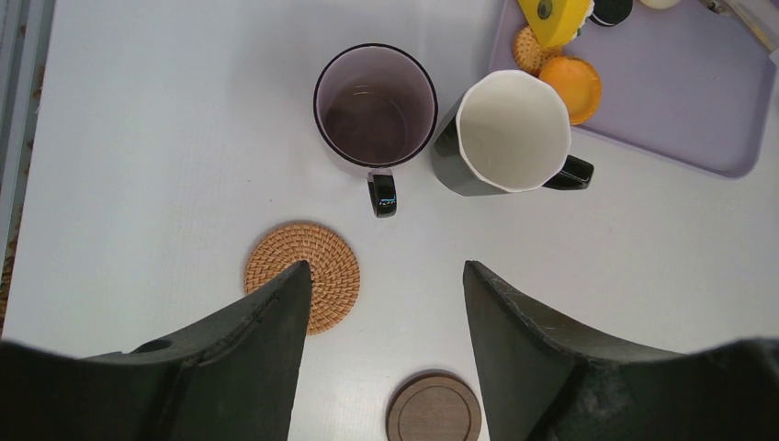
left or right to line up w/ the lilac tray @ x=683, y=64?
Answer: right
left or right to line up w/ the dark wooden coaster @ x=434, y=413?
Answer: right
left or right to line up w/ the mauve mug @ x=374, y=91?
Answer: left
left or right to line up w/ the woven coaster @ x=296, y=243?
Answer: left
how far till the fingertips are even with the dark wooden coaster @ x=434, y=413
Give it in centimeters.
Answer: about 1.3 cm
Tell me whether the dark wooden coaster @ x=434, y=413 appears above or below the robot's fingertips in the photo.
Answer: below
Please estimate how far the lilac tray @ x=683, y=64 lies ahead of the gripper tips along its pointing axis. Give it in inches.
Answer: about 12.1 in
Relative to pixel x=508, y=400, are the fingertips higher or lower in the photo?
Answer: higher
